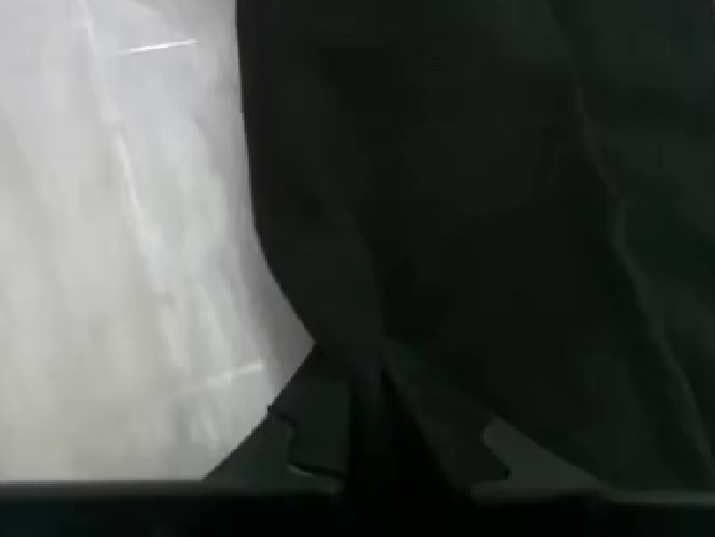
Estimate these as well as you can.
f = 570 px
distance from camera to the spot at (654, 438)? Answer: 13.1cm
I'd like to know which is nearer the camera: the spot at (202, 401) or the towel located at (509, 209). Answer: the spot at (202, 401)
How far apart, point to point, are the towel located at (509, 209) and the spot at (52, 438)? Answer: 11.1cm
Please compute the straight-line distance between the spot at (654, 438) and the spot at (336, 338). Answer: 7.7cm
Estimate depth: the spot at (412, 131). Answer: 14.2cm
Let me know the depth of the spot at (647, 426). Answer: 13.2cm
From this vantage point, how far off is the spot at (336, 338)? Answer: 10.8cm
